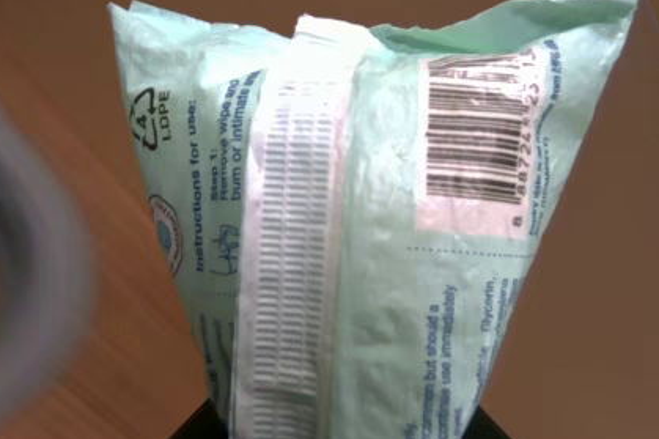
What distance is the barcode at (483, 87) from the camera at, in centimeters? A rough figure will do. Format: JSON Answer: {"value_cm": 7}
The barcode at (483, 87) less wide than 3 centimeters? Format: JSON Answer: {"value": true}
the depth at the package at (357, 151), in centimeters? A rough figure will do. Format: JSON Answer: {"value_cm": 6}
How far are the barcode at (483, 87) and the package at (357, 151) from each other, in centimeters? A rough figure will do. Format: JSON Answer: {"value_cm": 2}
